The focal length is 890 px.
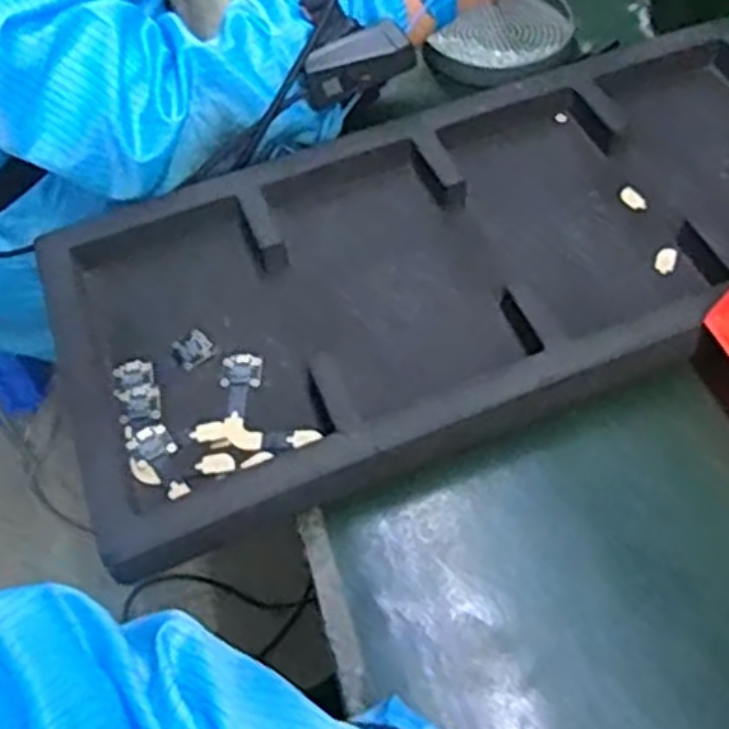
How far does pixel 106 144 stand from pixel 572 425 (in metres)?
0.315

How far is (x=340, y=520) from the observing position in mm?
456

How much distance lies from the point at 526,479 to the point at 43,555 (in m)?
0.887

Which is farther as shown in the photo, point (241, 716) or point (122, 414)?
point (122, 414)

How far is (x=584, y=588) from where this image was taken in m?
0.428

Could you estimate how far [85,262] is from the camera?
541 millimetres

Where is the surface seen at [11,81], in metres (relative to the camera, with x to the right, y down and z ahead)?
(-0.194, -0.157, 0.492)

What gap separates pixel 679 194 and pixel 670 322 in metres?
0.119

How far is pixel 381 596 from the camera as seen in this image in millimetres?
432

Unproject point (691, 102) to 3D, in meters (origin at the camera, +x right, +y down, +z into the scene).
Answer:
(0.224, -0.180, 0.587)

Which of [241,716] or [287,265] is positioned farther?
[287,265]

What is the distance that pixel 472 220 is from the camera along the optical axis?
0.542m

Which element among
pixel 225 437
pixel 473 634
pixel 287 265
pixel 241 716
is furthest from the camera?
pixel 287 265

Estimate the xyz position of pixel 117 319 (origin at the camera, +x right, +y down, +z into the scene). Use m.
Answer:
(-0.142, -0.028, 0.522)

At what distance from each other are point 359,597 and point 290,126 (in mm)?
295

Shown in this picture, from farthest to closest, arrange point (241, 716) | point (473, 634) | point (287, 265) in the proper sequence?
point (287, 265) → point (473, 634) → point (241, 716)

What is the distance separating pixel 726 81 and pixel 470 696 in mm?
450

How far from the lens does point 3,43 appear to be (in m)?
0.476

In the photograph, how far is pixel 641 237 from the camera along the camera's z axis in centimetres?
53.0

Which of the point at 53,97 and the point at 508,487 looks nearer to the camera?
the point at 508,487

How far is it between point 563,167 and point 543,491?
220mm

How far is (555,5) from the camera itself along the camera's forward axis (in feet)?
2.162

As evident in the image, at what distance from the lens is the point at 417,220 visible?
1.801 feet
